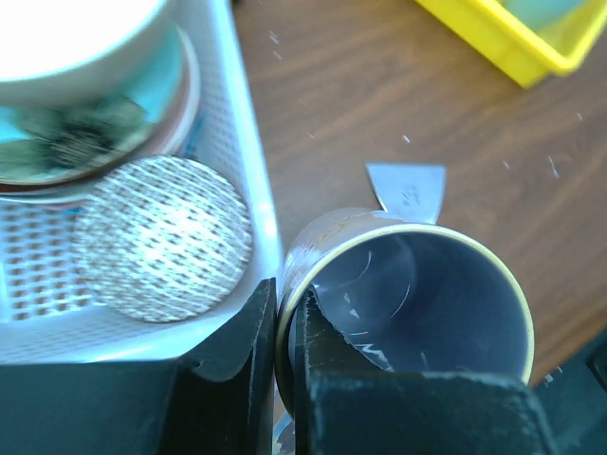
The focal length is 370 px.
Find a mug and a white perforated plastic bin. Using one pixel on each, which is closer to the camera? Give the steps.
Mug: pixel (415, 294), depth ≈ 18.5 cm
White perforated plastic bin: pixel (53, 321), depth ≈ 30.4 cm
Compare the depths: 18.5 < 30.4
Answer: mug
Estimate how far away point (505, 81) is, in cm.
43.9
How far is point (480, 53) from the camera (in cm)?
44.0
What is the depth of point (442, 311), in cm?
16.5
